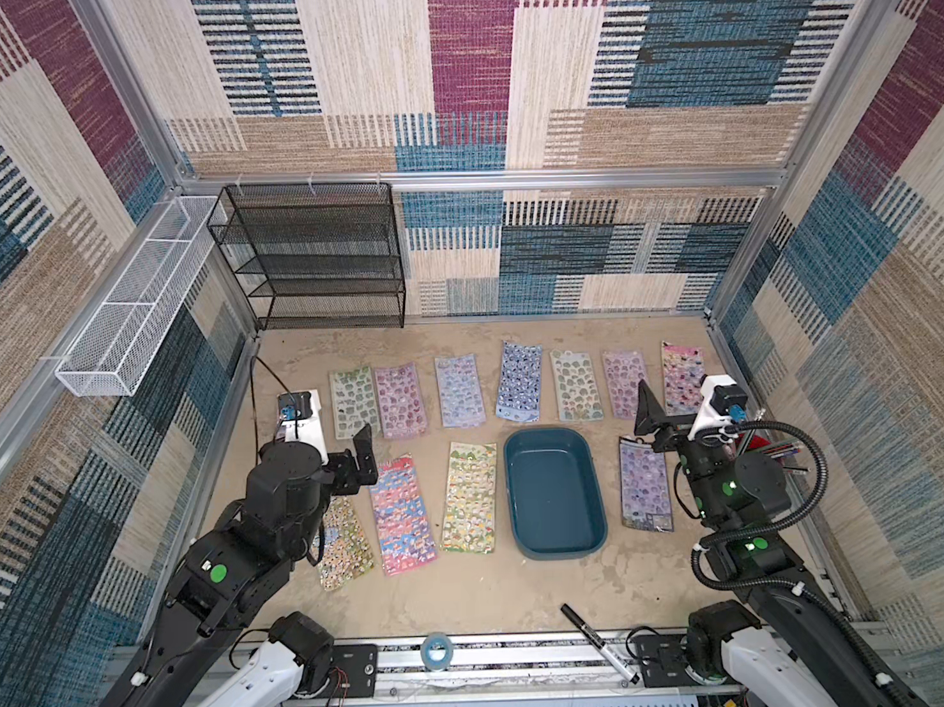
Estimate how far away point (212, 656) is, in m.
0.43
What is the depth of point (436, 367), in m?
1.13
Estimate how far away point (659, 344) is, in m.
1.16
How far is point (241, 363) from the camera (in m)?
1.22
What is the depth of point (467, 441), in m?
1.02
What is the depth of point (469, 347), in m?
1.18
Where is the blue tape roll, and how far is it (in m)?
(436, 649), 0.780 m
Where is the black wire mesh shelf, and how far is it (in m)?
(303, 254), 1.120 m
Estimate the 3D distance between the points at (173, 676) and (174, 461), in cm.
60.8
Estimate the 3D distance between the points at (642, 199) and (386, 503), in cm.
81.7
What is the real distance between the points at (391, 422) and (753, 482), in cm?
68.8
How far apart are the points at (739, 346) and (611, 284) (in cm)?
34.3
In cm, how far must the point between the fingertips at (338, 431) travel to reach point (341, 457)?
11.1
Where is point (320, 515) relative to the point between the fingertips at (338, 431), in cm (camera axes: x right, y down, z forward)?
1.9, 7.5, -14.6
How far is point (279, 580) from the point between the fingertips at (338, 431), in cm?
24.4
